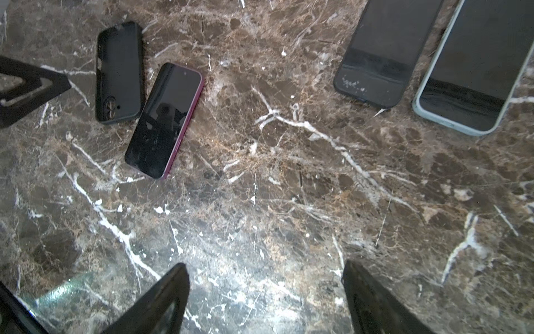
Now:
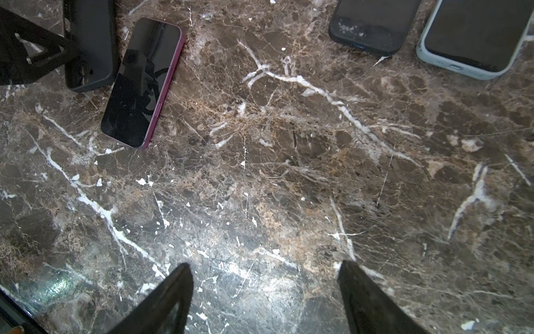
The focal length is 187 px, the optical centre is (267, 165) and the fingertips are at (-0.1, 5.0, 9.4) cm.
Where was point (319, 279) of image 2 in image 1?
[321, 313]
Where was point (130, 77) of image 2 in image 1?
[153, 114]
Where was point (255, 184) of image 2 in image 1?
[263, 218]
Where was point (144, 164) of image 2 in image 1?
[162, 193]
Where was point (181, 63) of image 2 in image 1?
[200, 103]
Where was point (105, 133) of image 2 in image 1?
[128, 163]
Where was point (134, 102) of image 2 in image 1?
[156, 137]
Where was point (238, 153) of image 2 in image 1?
[249, 189]
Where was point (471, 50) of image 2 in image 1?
[461, 109]
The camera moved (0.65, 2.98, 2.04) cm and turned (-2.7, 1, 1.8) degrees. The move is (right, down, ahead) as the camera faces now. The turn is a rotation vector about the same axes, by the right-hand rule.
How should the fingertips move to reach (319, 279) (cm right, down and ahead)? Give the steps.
Match in image 1: (321, 313)
Lens distortion: small, but non-square pixels can throw off triangulation
Depth by eye ≈ 18.4 cm
Right of the camera ≈ 5.2 cm
Down from the camera ≈ 10.5 cm
Offset = (right, down, depth) − fingertips = (5.2, 10.5, 18.4) − (-0.1, 5.0, 9.4) = (5.3, 5.5, 9.0) cm
Between the fingers? no
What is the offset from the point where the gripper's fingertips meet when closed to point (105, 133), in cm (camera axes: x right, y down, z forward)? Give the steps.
Match in image 1: (128, 163)
Lens distortion: small, but non-square pixels can throw off triangulation
Depth by eye ≈ 23.4 cm
Right of the camera ≈ -20.3 cm
Down from the camera ≈ -3.7 cm
Offset = (right, down, depth) − fingertips = (-20.3, -3.7, 23.4) − (-0.1, 5.0, 9.4) = (-20.2, -8.7, 14.0) cm
Between the fingers? no
